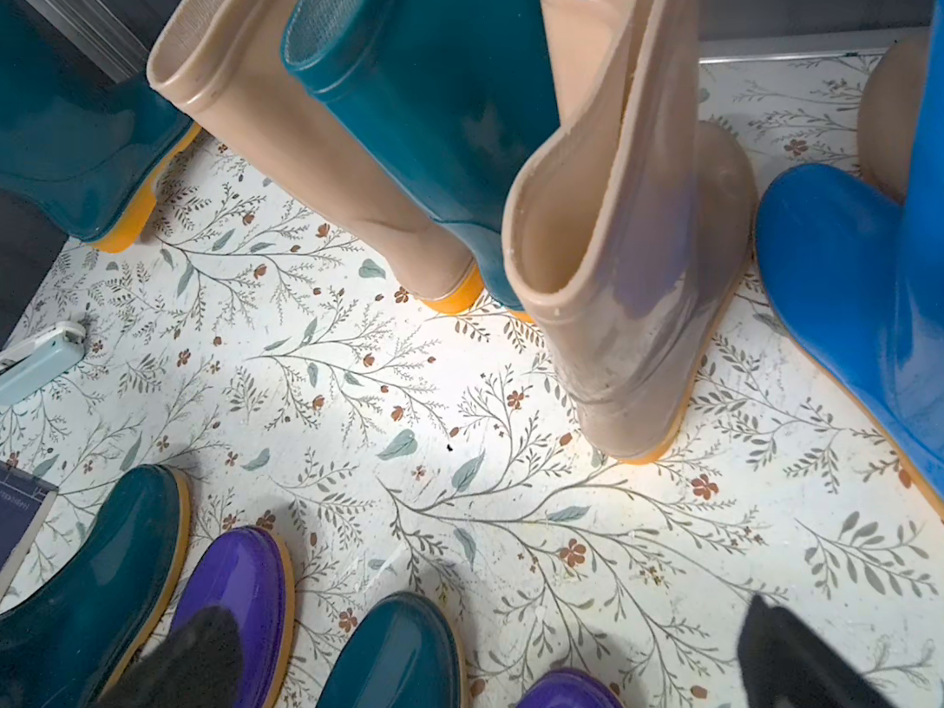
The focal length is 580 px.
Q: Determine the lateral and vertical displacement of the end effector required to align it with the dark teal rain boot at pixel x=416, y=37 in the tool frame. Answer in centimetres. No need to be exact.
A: The gripper should go 4 centimetres left and 7 centimetres up.
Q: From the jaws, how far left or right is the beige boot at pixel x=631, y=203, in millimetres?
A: Approximately 35 millimetres right.
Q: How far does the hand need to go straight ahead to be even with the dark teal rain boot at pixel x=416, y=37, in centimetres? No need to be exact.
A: 21 centimetres more.
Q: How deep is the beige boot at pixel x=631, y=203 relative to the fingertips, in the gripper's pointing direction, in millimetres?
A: Around 91 millimetres to go.
